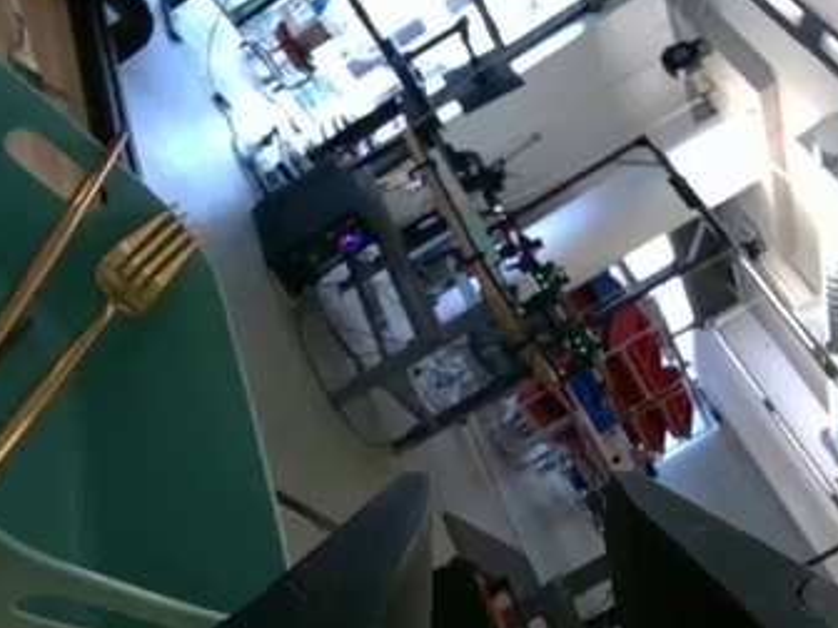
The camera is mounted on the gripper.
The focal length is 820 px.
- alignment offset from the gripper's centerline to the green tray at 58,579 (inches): left: 4.1, down: 2.1
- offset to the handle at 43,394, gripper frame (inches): left: 6.1, down: 1.9, forward: 6.5
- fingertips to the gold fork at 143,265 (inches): 11.2
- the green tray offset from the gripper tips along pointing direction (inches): 2.5
